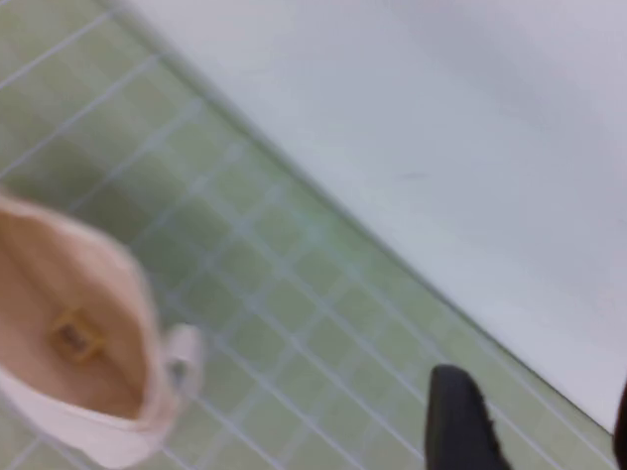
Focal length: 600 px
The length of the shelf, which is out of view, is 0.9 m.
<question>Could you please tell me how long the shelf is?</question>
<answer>The shelf is 0.9 m long.</answer>
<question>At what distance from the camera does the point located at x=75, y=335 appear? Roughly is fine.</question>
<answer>The point located at x=75, y=335 sits about 40 cm away.</answer>
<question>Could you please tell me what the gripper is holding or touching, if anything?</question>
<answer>Nothing that can be seen.</answer>
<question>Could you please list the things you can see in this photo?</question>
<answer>A cup with a small item inside, a green gridded surface, a white surface and dark gripper parts.</answer>
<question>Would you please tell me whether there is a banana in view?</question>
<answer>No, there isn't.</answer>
